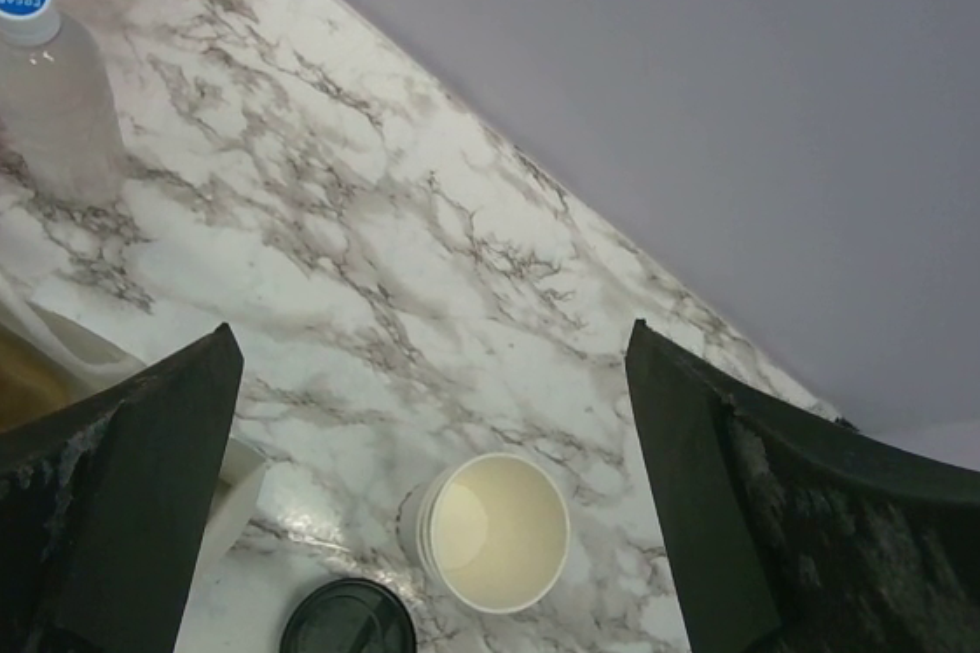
Looking at the image, is the black lid @ (351, 627) situated on the gripper's left or right?
=> left
how much do we shift the wrist sideways to center the fingers on the cup @ (486, 528)
Use centimeters.
=> right: 2.7cm
How far must you still advance to be level with the black lid @ (351, 627), in centimeters?
=> ~2.8cm
How much more must the gripper move forward for its fingers to be level with the cup @ (486, 528), in centimeters?
=> ~9.2cm
